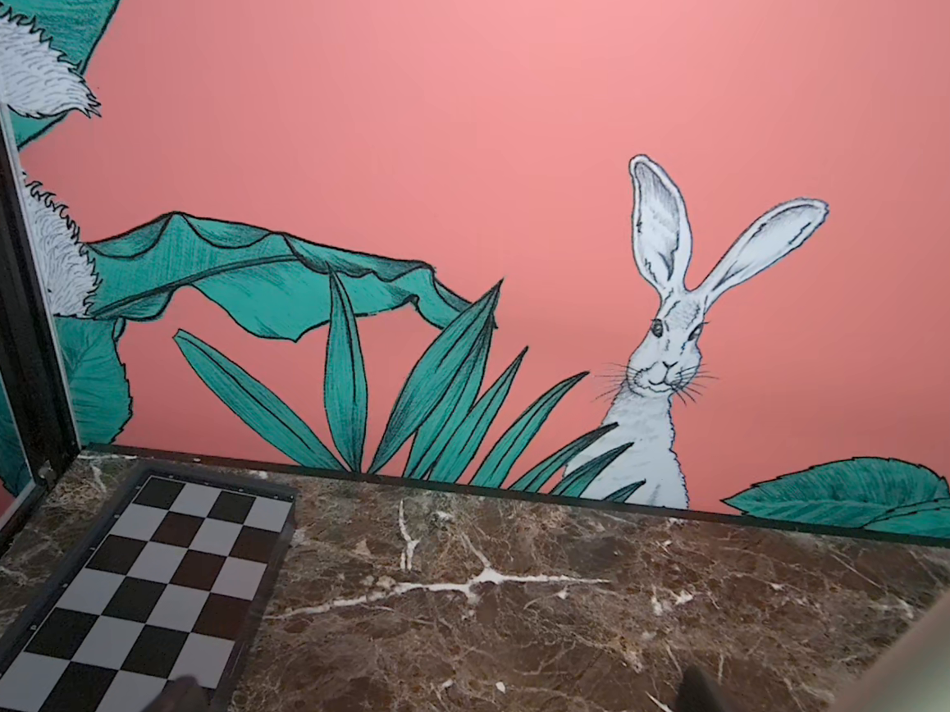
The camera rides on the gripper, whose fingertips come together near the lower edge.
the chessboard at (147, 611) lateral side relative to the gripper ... left
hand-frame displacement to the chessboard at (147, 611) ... left 17.4 cm, then down 17.3 cm, then forward 17.8 cm
